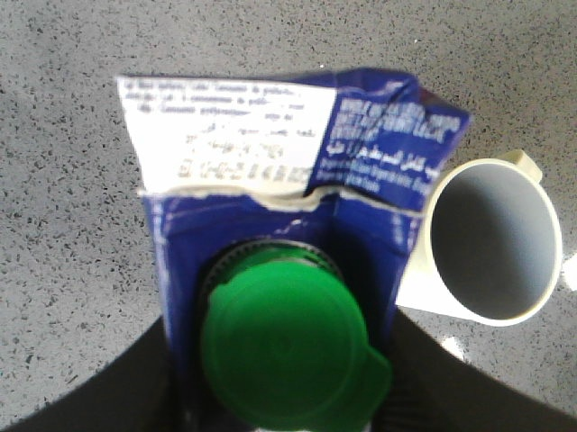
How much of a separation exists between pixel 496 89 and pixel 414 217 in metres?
0.338

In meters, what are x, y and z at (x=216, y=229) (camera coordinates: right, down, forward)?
(-0.013, 0.006, 0.078)

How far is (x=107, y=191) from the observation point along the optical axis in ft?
0.901

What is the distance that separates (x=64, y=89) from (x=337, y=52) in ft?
0.623

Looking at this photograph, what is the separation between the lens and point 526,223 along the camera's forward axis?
24.6cm

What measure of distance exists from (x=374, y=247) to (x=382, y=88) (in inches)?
1.15

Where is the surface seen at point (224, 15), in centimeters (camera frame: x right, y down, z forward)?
(-4.6, -12.7, 31.4)

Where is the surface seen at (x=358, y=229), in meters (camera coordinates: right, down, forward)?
(0.013, 0.006, 0.085)

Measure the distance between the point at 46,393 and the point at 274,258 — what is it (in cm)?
24.0

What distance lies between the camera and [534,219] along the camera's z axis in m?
0.242

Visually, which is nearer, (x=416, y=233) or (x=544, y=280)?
(x=416, y=233)

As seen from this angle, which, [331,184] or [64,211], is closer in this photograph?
[331,184]

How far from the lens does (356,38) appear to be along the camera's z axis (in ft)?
1.115

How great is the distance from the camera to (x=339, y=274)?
0.284ft

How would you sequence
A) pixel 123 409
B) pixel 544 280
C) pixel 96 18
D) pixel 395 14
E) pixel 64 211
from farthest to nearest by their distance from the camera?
pixel 395 14 > pixel 96 18 > pixel 64 211 > pixel 544 280 > pixel 123 409

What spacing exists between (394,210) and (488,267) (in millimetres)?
216

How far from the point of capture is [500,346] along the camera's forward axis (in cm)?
33.5

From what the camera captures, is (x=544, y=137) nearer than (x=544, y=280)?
No

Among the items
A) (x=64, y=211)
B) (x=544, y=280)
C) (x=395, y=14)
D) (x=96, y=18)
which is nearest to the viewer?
(x=544, y=280)

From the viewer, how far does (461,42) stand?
1.191 feet

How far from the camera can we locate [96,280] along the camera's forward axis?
0.266 m

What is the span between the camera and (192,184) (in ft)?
0.239

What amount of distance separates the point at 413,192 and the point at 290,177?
0.84 inches
